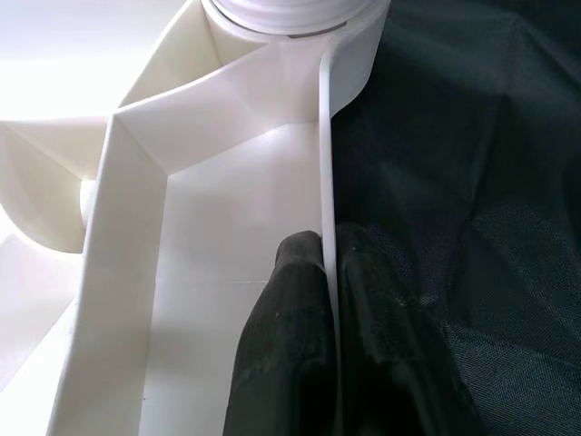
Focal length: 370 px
> Quick one: depth of point x=31, y=135? Reply in plain English.
Looks like 151 mm.
> Depth to point x=435, y=200, please. Reply in plain English.
Roughly 142 mm.
> From the camera's point of view, which is nearer: point x=163, y=343 or point x=175, y=191? Reply in plain English.
Point x=163, y=343.
> Depth reading at point x=558, y=302? Reply in plain English.
Roughly 124 mm.
> please estimate depth for point x=362, y=138
Reply in plain English.
157 mm from the camera.
> Quick one: depth of point x=520, y=399? Reply in plain English.
Roughly 110 mm.
